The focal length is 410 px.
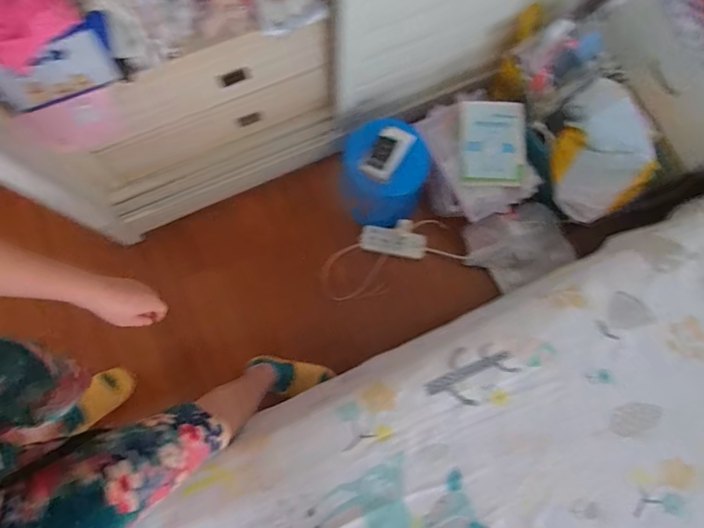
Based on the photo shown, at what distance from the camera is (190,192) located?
1.213 metres

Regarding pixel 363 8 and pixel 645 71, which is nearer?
pixel 363 8

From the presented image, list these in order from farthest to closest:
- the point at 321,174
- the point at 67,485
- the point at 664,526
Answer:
the point at 321,174, the point at 664,526, the point at 67,485

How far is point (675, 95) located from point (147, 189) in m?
1.420

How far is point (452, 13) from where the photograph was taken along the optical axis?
99.3 centimetres

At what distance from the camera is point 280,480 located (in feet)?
2.471

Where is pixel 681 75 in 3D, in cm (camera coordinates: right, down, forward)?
(80.9, -46.3, 100.6)

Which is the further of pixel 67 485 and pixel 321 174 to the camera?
pixel 321 174

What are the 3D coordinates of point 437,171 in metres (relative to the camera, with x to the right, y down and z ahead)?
(0.246, -0.266, 1.180)

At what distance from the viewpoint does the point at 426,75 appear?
118.4 centimetres

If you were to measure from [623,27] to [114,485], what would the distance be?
146.4cm

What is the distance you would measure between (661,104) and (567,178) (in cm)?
29.1

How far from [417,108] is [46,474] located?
1263 millimetres

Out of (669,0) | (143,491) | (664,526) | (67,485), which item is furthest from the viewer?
(669,0)

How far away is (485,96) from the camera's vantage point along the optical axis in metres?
1.213

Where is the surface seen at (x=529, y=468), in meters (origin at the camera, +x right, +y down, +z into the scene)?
(0.336, 0.386, 0.773)

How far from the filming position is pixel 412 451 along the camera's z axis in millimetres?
771

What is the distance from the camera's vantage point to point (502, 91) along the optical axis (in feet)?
3.862

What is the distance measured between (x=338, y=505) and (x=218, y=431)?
255 millimetres

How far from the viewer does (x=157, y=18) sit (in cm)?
80.3

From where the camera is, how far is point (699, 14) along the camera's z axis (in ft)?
3.082

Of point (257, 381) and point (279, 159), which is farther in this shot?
point (279, 159)

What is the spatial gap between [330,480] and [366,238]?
73.2cm
